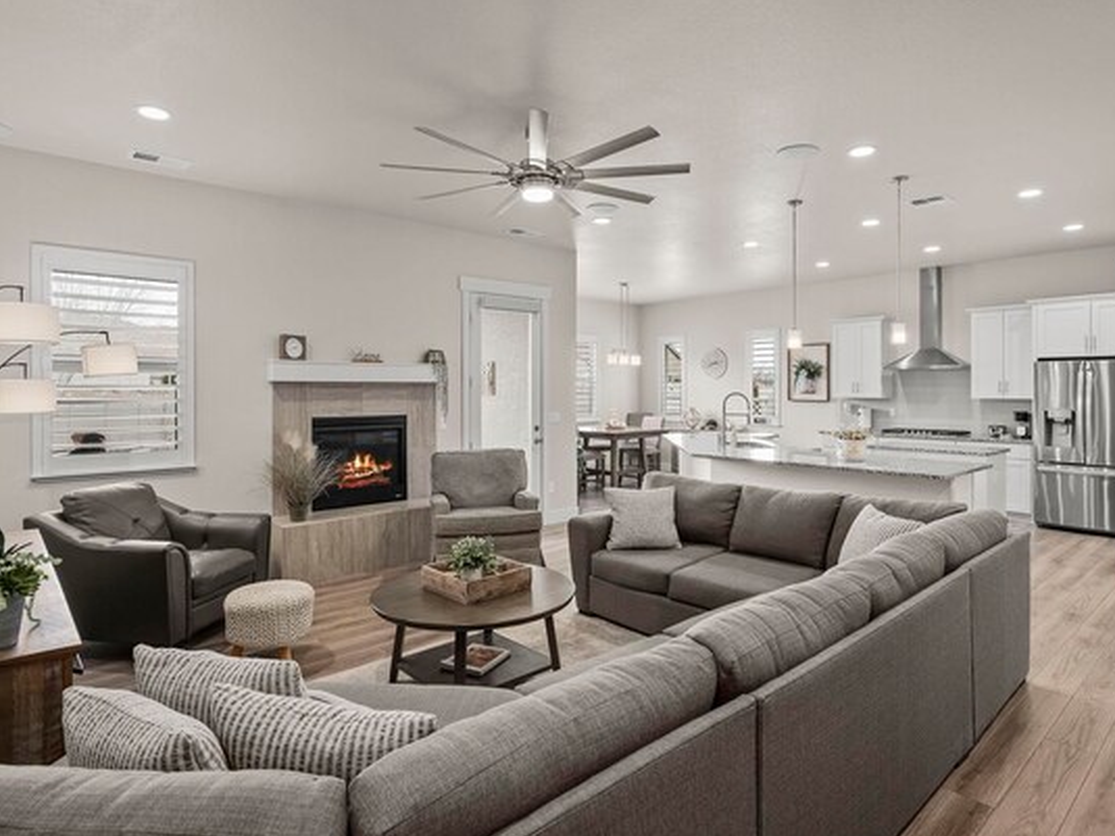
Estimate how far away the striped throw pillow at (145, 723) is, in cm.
115.0
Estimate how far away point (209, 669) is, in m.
1.386
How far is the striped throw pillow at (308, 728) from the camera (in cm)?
117.8
